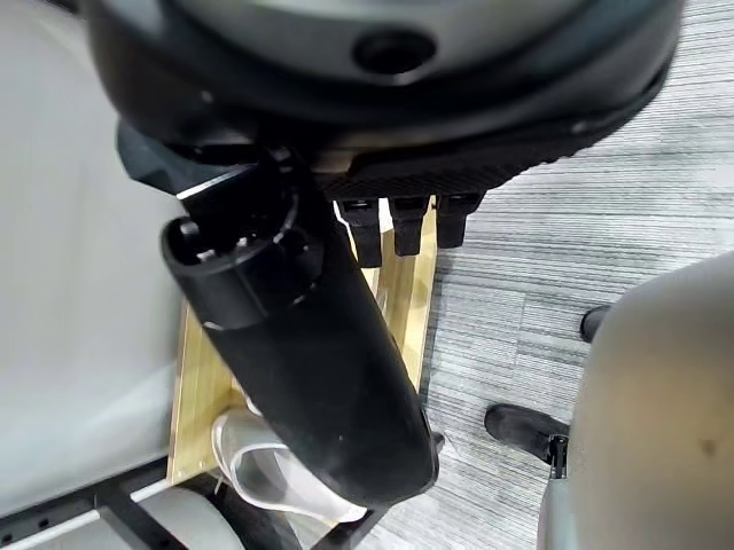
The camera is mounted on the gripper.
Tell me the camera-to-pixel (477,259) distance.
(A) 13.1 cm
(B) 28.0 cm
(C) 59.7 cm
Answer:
C
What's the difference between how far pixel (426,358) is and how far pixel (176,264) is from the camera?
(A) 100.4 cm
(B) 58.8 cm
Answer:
B
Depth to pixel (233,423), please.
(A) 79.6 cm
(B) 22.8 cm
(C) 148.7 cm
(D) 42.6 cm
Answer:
D
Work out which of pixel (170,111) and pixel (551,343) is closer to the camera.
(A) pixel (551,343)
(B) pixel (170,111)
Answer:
B
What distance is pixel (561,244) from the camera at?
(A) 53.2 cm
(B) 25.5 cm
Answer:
A
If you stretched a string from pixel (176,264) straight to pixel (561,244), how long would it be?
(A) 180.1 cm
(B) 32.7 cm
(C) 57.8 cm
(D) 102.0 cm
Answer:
C
